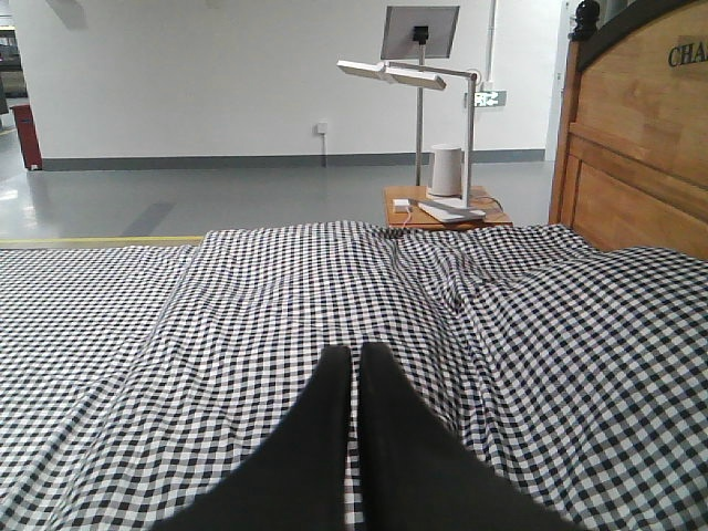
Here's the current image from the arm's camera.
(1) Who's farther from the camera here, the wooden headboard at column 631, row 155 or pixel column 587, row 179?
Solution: Pixel column 587, row 179.
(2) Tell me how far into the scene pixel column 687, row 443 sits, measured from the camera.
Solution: 60.4 centimetres.
